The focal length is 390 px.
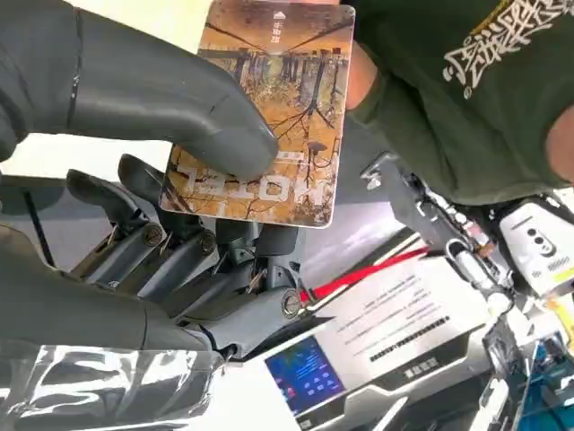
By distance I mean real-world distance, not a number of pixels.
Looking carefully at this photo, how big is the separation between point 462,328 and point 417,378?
4.383 ft

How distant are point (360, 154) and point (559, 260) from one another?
1.788 metres

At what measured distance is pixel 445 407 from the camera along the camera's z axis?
6587mm

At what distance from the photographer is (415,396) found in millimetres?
7378

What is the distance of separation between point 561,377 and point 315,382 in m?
5.019

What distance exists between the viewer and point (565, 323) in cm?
158.9

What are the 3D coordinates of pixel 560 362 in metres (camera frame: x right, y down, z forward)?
(2.430, 1.305, 3.532)

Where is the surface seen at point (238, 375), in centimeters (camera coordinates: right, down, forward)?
(-45.5, 148.0, 354.1)

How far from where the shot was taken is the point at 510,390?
169.45 inches

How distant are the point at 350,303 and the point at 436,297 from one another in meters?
1.687

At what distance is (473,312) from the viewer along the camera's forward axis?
678.8 centimetres

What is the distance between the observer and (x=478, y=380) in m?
6.787

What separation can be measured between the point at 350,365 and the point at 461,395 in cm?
215.7

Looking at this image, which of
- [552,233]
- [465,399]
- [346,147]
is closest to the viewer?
[552,233]

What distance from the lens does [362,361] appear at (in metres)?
7.908

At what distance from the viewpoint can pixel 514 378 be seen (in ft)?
14.710

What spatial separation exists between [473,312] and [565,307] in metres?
5.710

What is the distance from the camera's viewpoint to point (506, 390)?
13.983 ft

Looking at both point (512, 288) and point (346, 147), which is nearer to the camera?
point (512, 288)

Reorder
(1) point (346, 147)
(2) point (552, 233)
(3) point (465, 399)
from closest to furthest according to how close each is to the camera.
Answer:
1. (2) point (552, 233)
2. (1) point (346, 147)
3. (3) point (465, 399)

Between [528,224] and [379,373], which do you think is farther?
[379,373]

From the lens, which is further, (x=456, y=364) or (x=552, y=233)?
(x=456, y=364)

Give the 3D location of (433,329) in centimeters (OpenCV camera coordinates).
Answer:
(265.6, 206.7, 715.3)
